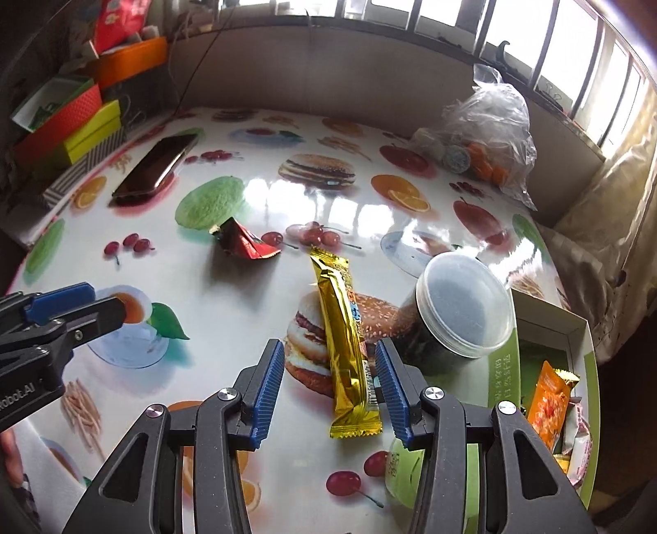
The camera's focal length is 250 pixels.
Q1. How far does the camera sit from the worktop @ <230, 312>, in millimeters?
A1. 170 mm.

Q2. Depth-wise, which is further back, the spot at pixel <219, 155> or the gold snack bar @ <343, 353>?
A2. The spot at pixel <219, 155>.

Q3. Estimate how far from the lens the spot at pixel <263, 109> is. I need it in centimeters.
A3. 43 cm.

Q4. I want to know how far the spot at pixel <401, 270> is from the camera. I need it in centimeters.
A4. 21 cm.

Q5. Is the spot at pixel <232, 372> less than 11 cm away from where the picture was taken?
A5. No.

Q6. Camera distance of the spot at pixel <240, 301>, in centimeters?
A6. 18 cm.

